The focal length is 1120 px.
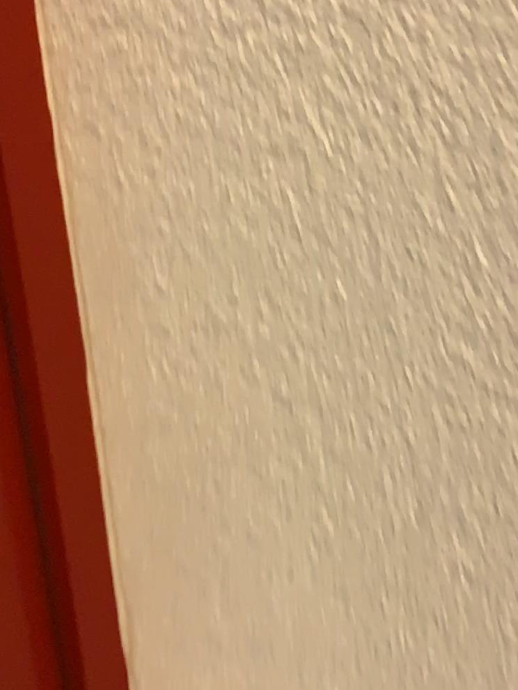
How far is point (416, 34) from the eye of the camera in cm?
36

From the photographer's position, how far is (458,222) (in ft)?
1.25

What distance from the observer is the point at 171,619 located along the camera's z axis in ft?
1.96

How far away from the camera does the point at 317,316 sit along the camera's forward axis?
0.43 m

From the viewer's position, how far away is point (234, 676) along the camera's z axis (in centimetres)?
56

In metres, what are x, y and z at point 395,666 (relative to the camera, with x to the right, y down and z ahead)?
(0.06, 0.13, 0.47)

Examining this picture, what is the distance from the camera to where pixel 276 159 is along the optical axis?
42cm

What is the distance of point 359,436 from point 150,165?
14cm

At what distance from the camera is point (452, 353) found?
1.30ft

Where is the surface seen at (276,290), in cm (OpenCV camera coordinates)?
(1, -2, 44)

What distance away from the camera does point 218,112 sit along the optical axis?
0.43 meters

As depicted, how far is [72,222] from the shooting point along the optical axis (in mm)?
521

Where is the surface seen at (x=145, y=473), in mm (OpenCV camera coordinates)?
(-55, 62, 541)
